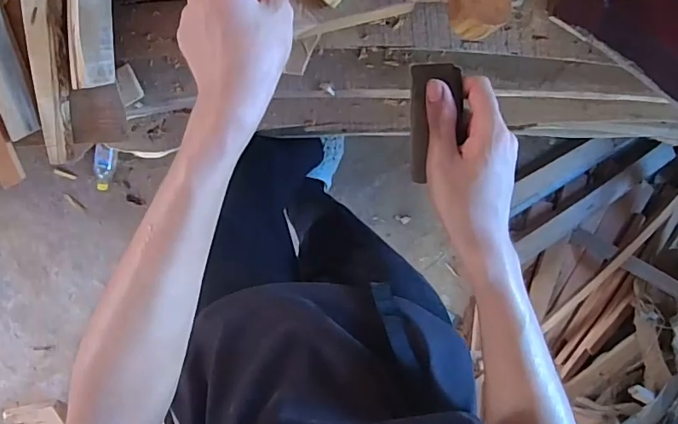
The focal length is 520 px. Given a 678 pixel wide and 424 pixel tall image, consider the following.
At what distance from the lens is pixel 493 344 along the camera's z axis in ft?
1.370

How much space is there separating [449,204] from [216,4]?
0.225m

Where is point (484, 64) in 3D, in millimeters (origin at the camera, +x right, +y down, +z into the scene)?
(198, -198, 668)

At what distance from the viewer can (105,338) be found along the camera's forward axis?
0.339m

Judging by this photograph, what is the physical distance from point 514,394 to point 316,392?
7.11 inches

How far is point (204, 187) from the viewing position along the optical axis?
1.141 feet

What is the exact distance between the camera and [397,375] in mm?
483

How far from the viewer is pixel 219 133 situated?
1.117 ft

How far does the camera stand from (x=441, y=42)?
0.549m

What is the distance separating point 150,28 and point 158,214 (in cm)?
27.8

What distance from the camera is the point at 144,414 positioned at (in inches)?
13.79

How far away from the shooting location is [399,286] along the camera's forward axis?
0.590 metres

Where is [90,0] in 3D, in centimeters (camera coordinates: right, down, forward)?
(-24.5, -21.3, 44.9)

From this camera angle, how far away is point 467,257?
39.8 cm

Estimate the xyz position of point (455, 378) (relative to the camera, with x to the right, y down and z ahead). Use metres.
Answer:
(0.120, 0.169, 0.504)
